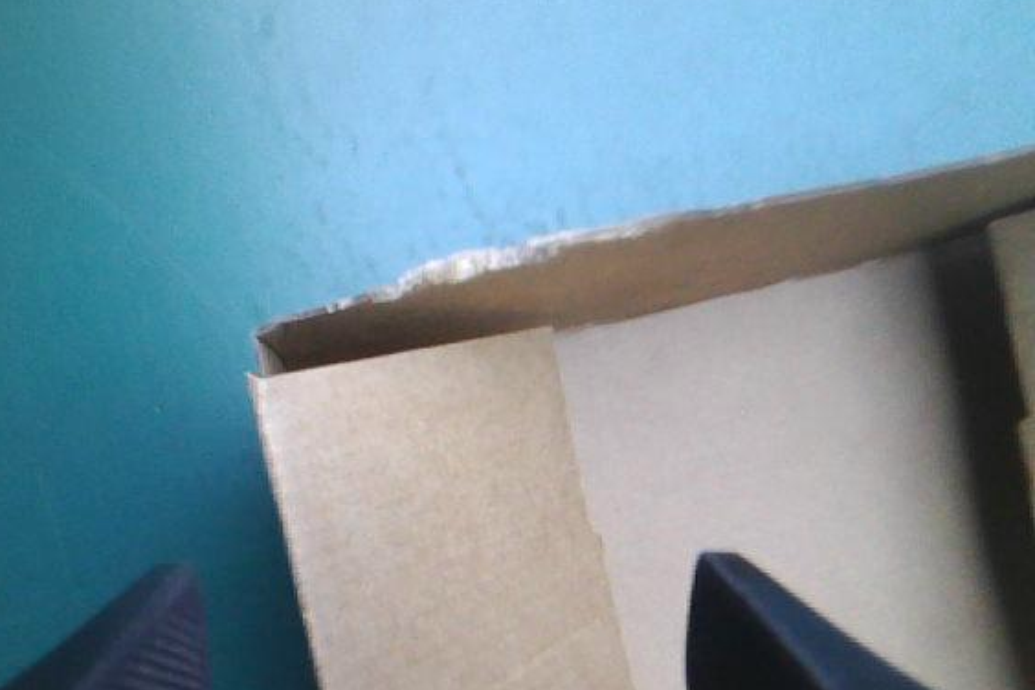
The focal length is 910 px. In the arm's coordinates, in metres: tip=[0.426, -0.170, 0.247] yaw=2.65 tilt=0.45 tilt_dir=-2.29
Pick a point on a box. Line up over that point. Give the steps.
Box: pixel (812, 329)
Where the gripper would land: (392, 529)
Gap right in the image ~ 0.136 m
Gap up in the image ~ 0.059 m
Image right, in the arm's axes = (cos(yaw), sin(yaw)) = (cos(2.65), sin(2.65)) = (-0.882, 0.472)
Image up, in the arm's axes = (-sin(yaw), cos(yaw)) = (-0.472, -0.882)
Move = gap right * image right + gap up * image up = 0.136 * (-0.882, 0.472) + 0.059 * (-0.472, -0.882) = (-0.148, 0.012) m
Target = tip + move = (0.426, -0.170) + (-0.148, 0.012) = (0.278, -0.158) m
Length of the move = sqrt((-0.148)**2 + 0.012**2) = 0.148 m
Already lined up (within 0.02 m)? 0.148 >= 0.02, so no
